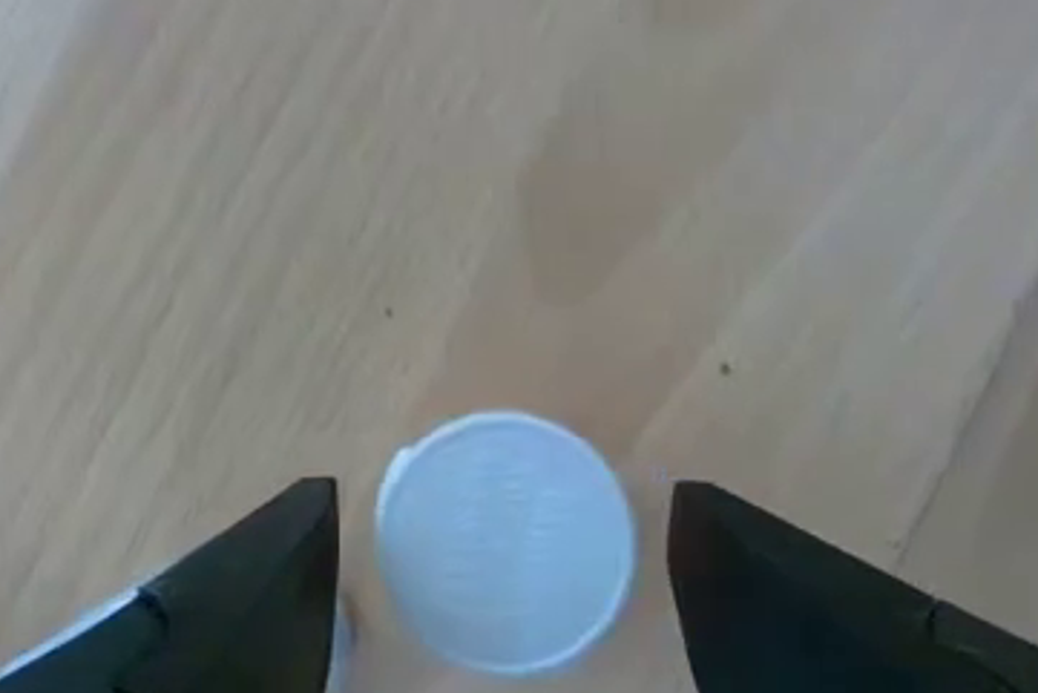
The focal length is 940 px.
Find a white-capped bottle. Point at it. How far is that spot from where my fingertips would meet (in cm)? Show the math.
Where the fingertips would meet: pixel (524, 528), depth ≈ 11.0 cm
White-capped bottle: pixel (501, 544), depth ≈ 9.2 cm
Forward = object depth - fingertip depth = 9.2 - 11.0 = -1.8 cm
Right of the fingertips ≈ -0.4 cm
Down from the fingertips ≈ -0.1 cm
Total distance = sqrt(forward^2 + right^2 + down^2) = sqrt((-1.8)^2 + (-0.4)^2 + (-0.1)^2) = 1.8 cm
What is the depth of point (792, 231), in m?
0.148
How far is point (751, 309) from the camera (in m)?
0.149
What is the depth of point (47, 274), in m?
0.164
